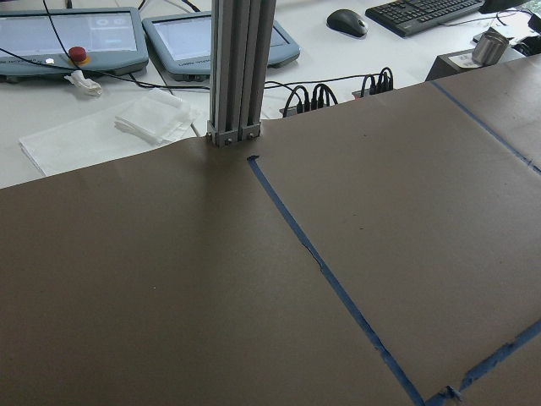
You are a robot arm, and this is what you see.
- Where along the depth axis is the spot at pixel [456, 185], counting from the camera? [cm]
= 54.7
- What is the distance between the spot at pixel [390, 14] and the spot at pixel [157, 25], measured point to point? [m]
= 0.626
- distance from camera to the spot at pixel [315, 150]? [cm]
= 55.2
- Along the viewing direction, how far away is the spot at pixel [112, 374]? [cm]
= 33.6
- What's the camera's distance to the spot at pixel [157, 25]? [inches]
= 33.3
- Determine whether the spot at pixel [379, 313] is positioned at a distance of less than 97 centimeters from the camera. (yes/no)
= yes
